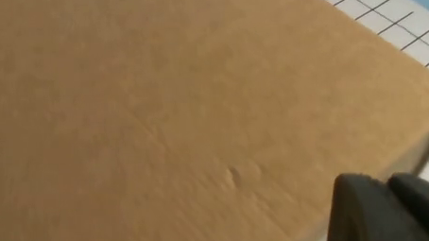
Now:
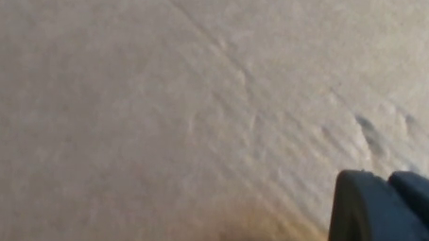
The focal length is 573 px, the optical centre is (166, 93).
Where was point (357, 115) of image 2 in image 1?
[230, 168]
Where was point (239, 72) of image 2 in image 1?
[162, 146]
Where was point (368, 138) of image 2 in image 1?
[235, 180]
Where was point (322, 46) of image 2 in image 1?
[215, 131]
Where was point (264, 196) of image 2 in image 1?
[166, 209]
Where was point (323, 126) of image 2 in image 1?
[208, 174]
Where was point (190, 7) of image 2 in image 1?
[138, 112]
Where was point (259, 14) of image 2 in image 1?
[179, 114]
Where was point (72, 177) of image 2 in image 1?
[65, 199]
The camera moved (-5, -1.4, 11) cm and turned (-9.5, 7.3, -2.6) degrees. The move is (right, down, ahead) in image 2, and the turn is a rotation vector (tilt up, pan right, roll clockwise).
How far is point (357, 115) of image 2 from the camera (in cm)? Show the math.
In image 1: (230, 168)
Lens distortion: small
Without the rotation = (230, 168) rotated by (9.5, -7.3, 2.6) degrees = (155, 73)
Shift in x = 155 - 357 = -202 px
Pixels from centre = 155 - 166 = -11 px
Depth = (focal length * move right - pixels from centre * move ahead) / shift = (573 * (-5) - (-11) * 11) / (-202) = (-2865 - (-121)) / (-202) = -2744 / (-202) = 13.6 cm
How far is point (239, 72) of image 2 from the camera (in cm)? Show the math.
In image 1: (162, 146)
Lens distortion: small
Without the rotation = (162, 146) rotated by (9.5, -7.3, 2.6) degrees = (88, 49)
Shift in x = 88 - 239 = -151 px
Pixels from centre = 88 - 166 = -78 px
Depth = (focal length * move right - pixels from centre * move ahead) / shift = (573 * (-5) - (-78) * 11) / (-151) = (-2865 - (-858)) / (-151) = -2007 / (-151) = 13.3 cm
